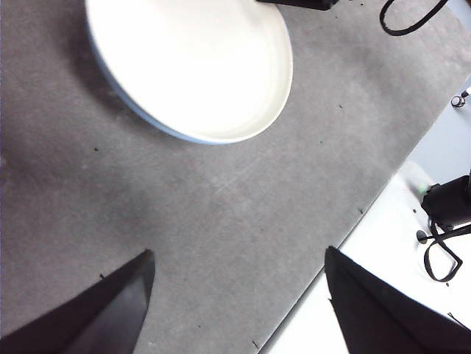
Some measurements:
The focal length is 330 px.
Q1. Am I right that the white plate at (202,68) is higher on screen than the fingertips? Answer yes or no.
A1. yes

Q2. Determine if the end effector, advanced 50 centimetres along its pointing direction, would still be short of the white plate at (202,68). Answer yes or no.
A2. no

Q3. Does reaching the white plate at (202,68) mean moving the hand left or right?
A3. left

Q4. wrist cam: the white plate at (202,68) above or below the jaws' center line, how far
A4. 5.5 centimetres up

